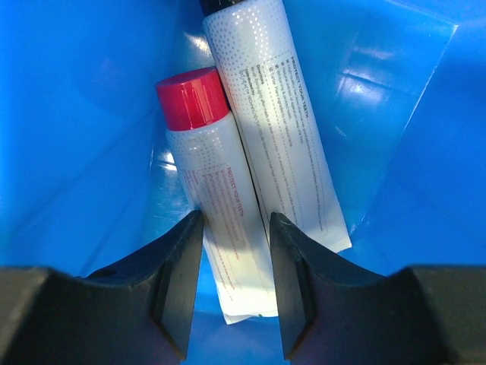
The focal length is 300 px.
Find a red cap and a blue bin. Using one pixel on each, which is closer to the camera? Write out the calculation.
Red cap: pixel (191, 96), depth: about 11.7 cm
Blue bin: pixel (393, 71), depth: about 14.2 cm
Comparison: 11.7 < 14.2
Closer: red cap
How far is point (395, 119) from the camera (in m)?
0.15
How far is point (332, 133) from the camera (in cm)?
15.4
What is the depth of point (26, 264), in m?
0.09
